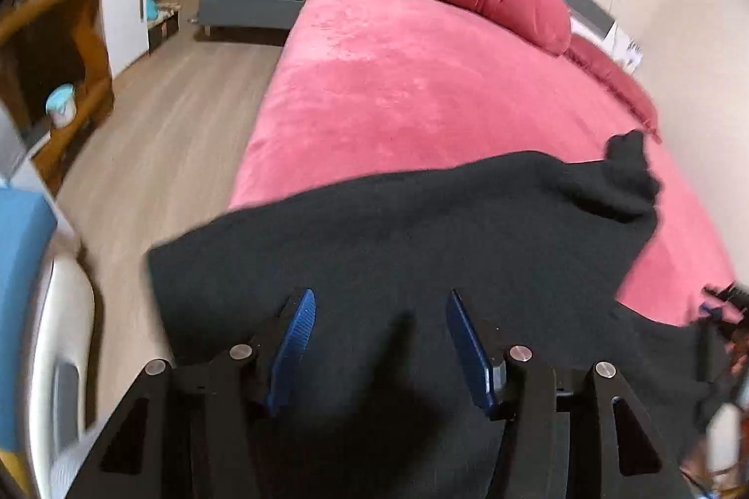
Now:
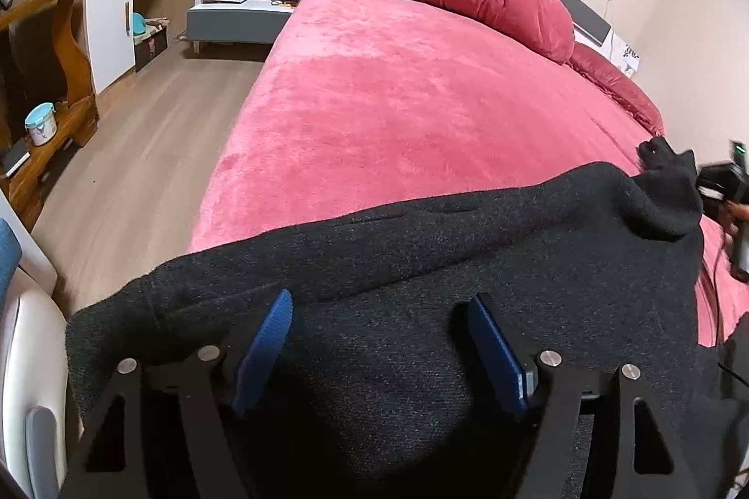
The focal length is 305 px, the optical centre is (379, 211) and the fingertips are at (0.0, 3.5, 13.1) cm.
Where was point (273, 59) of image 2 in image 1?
[286, 61]
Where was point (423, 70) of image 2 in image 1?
[409, 71]
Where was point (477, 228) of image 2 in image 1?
[420, 201]
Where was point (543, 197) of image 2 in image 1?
[477, 176]
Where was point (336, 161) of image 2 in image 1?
[333, 147]
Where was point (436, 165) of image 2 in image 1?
[405, 151]
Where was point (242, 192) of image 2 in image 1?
[269, 166]
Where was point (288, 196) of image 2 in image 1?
[300, 169]
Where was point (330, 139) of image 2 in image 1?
[329, 131]
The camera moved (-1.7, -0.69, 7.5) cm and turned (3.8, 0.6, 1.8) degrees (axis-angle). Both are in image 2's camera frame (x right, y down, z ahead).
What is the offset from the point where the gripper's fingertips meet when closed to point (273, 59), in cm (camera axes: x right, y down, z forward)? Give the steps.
Match in image 1: (286, 61)
Lens distortion: noticeable, but triangulation still works here
Without the rotation = (286, 61) rotated by (-3.8, -0.6, -1.8) degrees = (281, 88)
Shift in y = 88 − 59 = 29 px
Pixels from centre = 88 − 211 = -123 px
Depth = (focal length × move down − pixels from centre × move ahead) / shift = (305 × (-0.69) − (-123) × 7.5) / 29 = (-210.45 − (-922.5)) / 29 = 712.05 / 29 = 24.6 cm
Right of the camera ≈ -9.9 cm
Down from the camera ≈ -14.2 cm
From the fingertips = (right, down, depth) − fingertips = (-9.9, -14.2, 24.6) − (0.0, 3.5, 13.1) = (-9.9, -17.7, 11.5) cm
Between the fingers? no
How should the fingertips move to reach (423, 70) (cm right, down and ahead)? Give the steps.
Match in image 1: (409, 71)
Lens distortion: small
Without the rotation = (409, 71) rotated by (-3.8, -0.6, -1.8) degrees = (401, 94)
Shift in y = 94 − 70 = 24 px
Pixels from centre = 94 − 211 = -117 px
Depth = (focal length × move down − pixels from centre × move ahead) / shift = (305 × (-0.69) − (-117) × 7.5) / 24 = (-210.45 − (-877.5)) / 24 = 667.05 / 24 = 27.8 cm
Right of the camera ≈ 4.3 cm
Down from the camera ≈ -14.1 cm
From the fingertips = (right, down, depth) − fingertips = (4.3, -14.1, 27.8) − (0.0, 3.5, 13.1) = (4.3, -17.6, 14.7) cm
Between the fingers? no
